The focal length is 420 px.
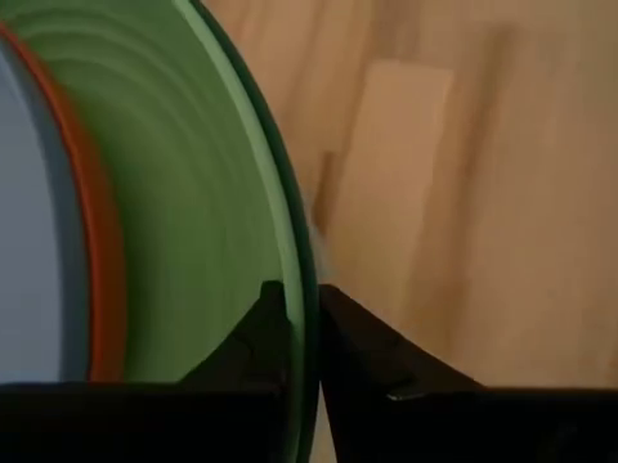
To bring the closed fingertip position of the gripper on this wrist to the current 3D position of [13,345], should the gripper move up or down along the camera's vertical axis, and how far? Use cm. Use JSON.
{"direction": "down", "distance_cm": 2.0}

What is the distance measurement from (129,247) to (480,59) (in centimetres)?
18.5

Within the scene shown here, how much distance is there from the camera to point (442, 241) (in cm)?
21.0

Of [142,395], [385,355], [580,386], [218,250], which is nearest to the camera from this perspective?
[142,395]

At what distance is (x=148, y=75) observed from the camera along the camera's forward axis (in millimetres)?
137

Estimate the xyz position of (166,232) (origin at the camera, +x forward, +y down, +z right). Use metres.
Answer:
(0.138, 0.000, -0.049)

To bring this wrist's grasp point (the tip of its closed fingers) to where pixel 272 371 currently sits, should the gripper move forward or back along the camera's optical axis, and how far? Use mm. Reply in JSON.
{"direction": "back", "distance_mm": 48}

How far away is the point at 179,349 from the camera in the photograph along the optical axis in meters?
0.14

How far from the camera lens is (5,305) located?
13.9 cm

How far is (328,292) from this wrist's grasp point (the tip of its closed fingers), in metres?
0.01

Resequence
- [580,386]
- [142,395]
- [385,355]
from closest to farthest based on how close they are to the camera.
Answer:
[142,395]
[385,355]
[580,386]

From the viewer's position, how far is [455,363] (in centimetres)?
20.7

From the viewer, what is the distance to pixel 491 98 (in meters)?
0.21

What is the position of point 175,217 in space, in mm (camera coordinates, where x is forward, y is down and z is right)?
(137, -5, -45)

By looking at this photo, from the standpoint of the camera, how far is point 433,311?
8.25 inches

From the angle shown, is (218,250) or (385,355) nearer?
(385,355)

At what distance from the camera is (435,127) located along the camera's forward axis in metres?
0.21

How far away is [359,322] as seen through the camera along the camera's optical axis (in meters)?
0.08

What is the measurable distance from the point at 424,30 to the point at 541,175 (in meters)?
0.09

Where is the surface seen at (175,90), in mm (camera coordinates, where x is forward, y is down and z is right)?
(132, -46, -43)

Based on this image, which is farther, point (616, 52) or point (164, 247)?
point (616, 52)

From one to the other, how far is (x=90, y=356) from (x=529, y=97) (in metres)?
0.22

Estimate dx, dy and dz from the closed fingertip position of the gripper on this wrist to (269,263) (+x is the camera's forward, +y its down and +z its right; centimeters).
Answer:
(0.9, -1.1, -1.1)

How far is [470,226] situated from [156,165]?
0.488ft

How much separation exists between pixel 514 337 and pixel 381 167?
4.04 inches

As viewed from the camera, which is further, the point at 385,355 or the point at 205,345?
the point at 205,345

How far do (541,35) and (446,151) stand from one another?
69 millimetres
